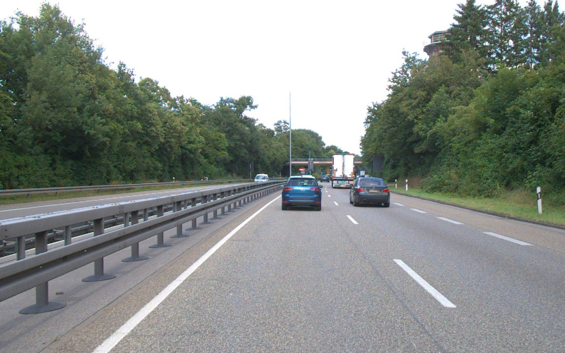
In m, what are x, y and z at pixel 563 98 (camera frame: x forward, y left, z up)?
(25.89, -12.69, 3.38)

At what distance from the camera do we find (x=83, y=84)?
46638 millimetres

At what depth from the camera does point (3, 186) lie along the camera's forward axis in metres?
36.9

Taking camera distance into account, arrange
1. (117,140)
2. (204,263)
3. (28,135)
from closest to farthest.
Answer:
(204,263) < (28,135) < (117,140)

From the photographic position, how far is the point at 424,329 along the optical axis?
590cm

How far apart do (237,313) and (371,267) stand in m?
3.80

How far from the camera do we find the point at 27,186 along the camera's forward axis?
40670mm

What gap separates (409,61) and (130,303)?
6152 cm

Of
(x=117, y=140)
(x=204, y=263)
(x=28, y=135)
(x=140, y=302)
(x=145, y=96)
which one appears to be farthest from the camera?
(x=145, y=96)

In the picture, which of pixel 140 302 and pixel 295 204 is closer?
pixel 140 302

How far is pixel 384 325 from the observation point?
6.06 meters

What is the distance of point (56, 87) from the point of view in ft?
136

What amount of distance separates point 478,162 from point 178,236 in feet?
87.2

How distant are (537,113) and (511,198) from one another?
4435 millimetres

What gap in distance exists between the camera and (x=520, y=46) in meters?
60.2

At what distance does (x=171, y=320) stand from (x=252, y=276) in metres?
2.73

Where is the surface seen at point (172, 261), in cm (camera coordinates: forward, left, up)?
(1029, 192, -142)

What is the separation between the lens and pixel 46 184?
1693 inches

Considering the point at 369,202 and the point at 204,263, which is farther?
the point at 369,202

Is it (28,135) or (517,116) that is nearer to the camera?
(517,116)

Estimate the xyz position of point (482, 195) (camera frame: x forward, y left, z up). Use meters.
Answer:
(33.49, -11.67, -1.04)

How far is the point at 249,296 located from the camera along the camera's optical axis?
7453 millimetres

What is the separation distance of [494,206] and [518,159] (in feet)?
22.3
